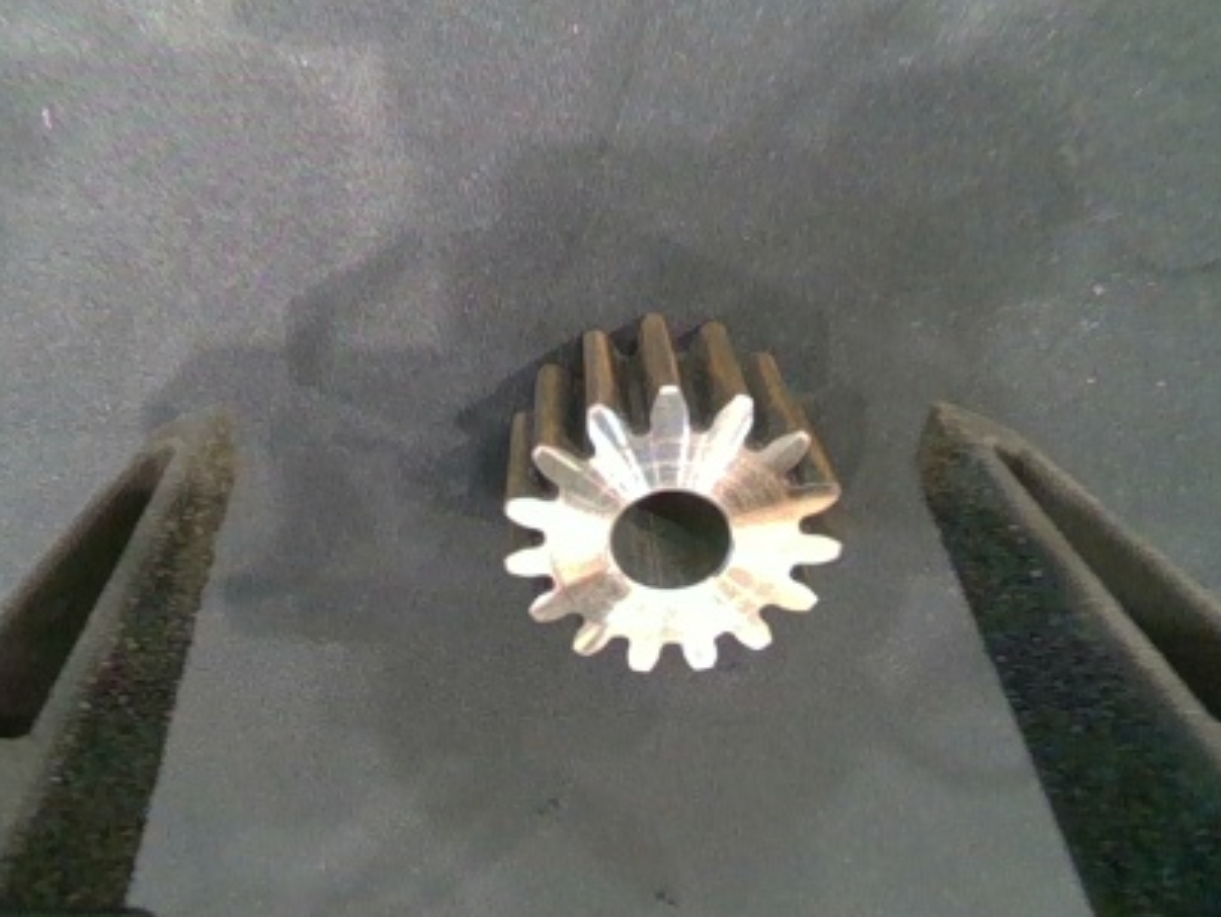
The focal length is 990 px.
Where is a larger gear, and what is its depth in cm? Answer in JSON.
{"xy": [669, 511], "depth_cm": 13.0}
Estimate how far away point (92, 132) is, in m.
0.128
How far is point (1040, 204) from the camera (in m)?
0.125
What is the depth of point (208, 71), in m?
0.124
